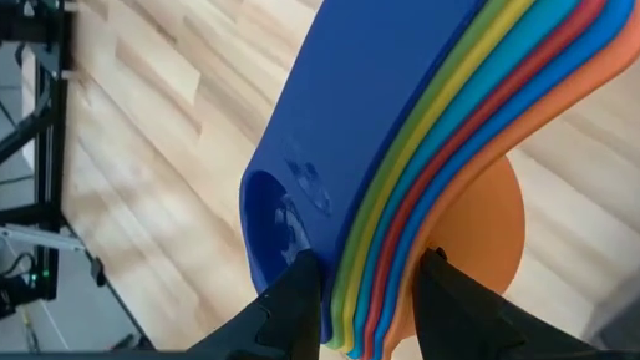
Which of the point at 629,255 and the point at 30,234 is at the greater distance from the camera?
the point at 30,234
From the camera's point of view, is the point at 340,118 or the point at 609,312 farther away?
the point at 609,312
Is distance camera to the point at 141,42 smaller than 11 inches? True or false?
false
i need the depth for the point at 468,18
2.7 inches
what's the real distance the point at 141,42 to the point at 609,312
21.5 inches
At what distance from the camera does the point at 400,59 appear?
3.0 inches
